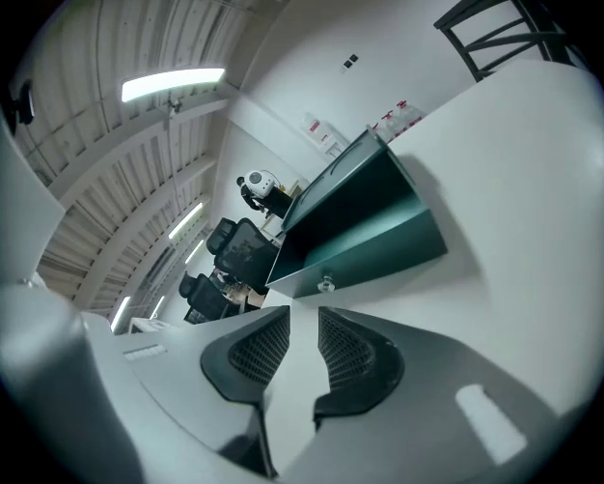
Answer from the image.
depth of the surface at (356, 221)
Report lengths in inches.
8.6 inches.

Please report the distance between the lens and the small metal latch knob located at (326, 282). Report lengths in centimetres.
15.2 centimetres.

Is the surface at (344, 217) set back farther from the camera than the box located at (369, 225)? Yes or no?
Yes.

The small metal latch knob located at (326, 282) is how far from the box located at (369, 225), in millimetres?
103 millimetres.

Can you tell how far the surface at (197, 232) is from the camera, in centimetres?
412.9 centimetres.

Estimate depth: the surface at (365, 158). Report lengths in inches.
6.1 inches.

